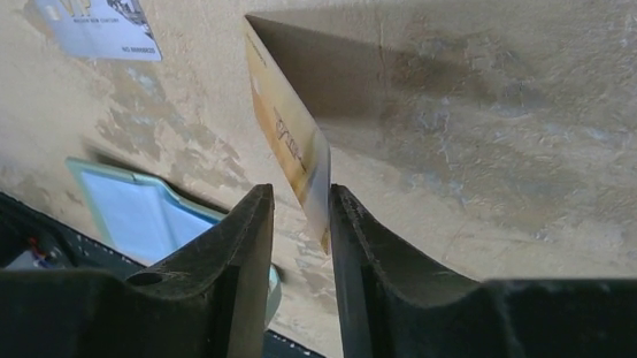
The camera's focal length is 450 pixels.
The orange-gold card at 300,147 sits 1.6 centimeters from the gripper's fingertips.
